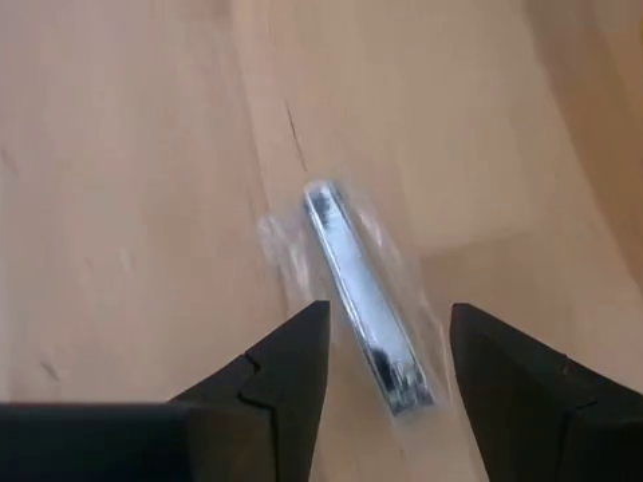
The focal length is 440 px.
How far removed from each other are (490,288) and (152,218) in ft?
0.387

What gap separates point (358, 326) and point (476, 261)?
45 millimetres

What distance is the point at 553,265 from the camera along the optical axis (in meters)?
0.142

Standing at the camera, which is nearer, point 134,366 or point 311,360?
point 311,360

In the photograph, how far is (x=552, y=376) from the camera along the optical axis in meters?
0.065

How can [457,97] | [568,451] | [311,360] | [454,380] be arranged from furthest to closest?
[457,97]
[454,380]
[311,360]
[568,451]

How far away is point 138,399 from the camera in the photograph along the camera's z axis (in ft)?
0.468

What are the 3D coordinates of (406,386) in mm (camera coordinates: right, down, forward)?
(27, 46, 135)

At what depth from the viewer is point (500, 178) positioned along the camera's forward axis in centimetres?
14.9

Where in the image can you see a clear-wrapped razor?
(359, 297)

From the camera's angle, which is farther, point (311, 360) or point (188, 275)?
point (188, 275)

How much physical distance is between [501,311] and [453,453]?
47mm

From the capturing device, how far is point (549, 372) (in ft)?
0.218

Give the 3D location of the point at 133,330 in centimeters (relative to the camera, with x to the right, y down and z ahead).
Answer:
(-6.1, 2.9, 14.8)

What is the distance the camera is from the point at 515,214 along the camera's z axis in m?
0.146

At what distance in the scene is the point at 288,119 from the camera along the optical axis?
0.160 m

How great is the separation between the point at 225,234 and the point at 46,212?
2.50 inches

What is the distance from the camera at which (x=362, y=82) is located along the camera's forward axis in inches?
6.34
